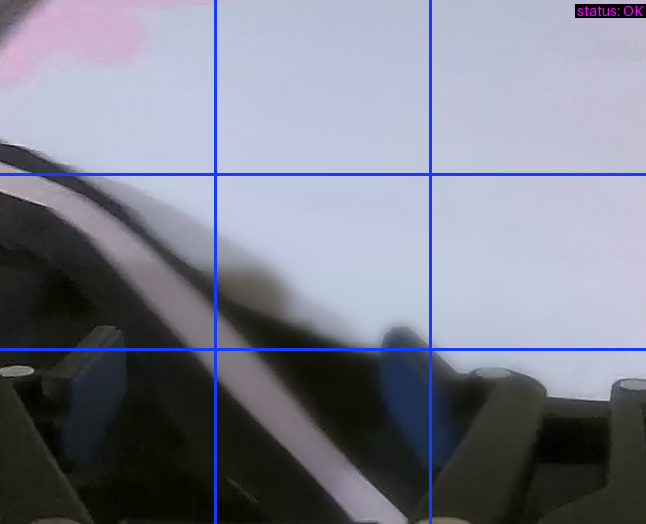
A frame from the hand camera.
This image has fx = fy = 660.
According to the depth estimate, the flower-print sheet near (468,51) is 31.9 cm from the camera.
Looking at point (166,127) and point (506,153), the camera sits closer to point (506,153).
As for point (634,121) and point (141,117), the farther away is point (141,117).
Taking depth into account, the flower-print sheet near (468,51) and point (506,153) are 7.1 cm apart.
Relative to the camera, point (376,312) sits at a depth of 25.2 cm.
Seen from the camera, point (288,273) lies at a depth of 26.9 cm.
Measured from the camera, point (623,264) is 24.0 cm away.
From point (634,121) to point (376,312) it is 15.0 cm.
